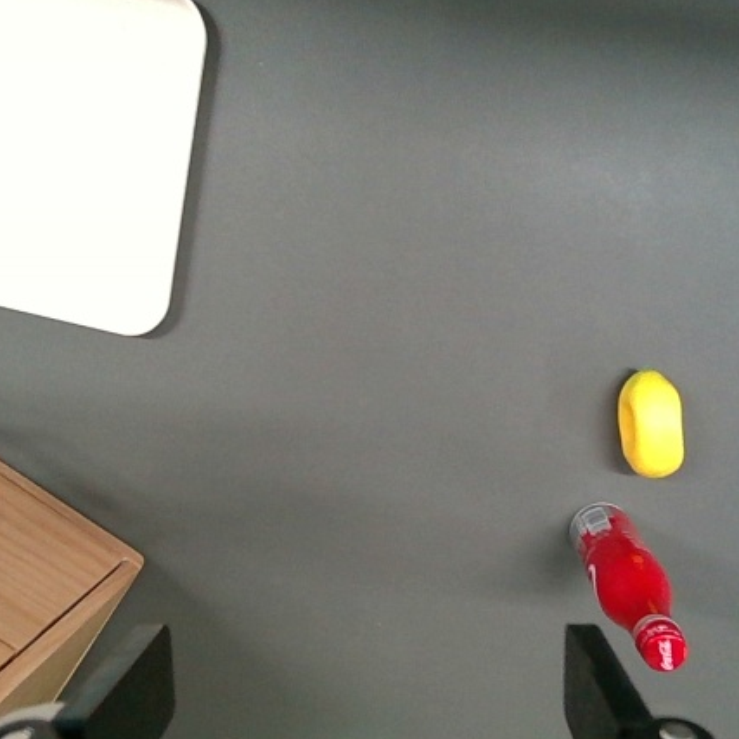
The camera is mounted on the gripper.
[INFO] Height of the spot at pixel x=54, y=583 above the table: 9.3 cm
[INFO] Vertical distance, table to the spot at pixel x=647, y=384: 3.4 cm
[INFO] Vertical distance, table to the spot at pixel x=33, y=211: 0.0 cm
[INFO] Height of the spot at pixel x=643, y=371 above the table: 1.9 cm
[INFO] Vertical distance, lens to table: 54.8 cm
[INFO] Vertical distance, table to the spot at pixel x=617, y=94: 0.0 cm
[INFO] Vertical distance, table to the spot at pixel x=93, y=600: 8.2 cm
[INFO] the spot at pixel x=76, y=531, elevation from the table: 2.6 cm
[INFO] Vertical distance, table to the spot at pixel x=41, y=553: 7.1 cm
